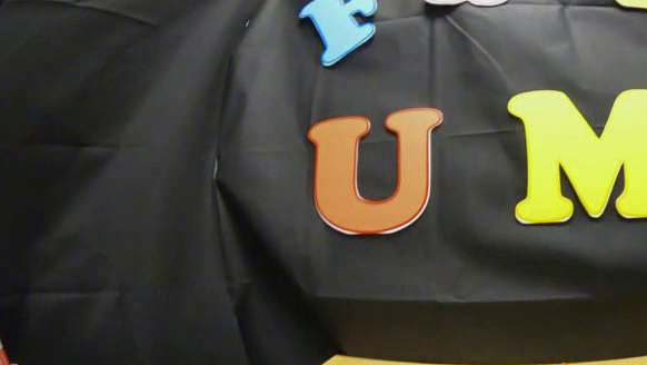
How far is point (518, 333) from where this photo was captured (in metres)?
0.534

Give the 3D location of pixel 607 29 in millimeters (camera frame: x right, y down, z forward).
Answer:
(554, -419, 529)

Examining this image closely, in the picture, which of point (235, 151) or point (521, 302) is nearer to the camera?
point (521, 302)

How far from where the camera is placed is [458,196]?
24.50 inches

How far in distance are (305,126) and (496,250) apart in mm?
535

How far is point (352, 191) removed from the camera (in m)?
0.732

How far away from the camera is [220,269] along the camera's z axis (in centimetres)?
87.2

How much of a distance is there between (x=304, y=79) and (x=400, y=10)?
29.9 cm

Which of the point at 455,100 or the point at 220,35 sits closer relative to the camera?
the point at 455,100

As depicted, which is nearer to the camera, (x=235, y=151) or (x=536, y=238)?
(x=536, y=238)

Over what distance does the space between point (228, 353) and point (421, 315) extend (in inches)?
20.85

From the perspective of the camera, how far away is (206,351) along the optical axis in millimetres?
785

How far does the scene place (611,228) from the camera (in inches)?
18.69

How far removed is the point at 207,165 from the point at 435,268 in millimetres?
647

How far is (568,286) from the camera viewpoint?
49.9 cm

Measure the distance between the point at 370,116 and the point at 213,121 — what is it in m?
0.457

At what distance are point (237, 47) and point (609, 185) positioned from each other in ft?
3.465

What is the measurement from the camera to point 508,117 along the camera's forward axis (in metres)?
0.599

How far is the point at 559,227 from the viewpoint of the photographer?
522 millimetres

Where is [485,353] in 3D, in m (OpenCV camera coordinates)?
(0.289, 0.377, 0.559)

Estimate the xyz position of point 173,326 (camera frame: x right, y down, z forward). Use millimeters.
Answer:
(-402, 358, 762)
